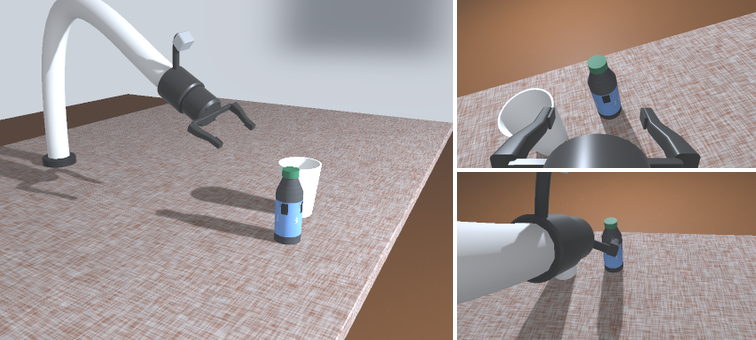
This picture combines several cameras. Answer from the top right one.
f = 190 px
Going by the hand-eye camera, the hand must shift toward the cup down.
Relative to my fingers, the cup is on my left.
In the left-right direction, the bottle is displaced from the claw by 0.8cm to the right.
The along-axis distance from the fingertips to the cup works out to 13.7cm.
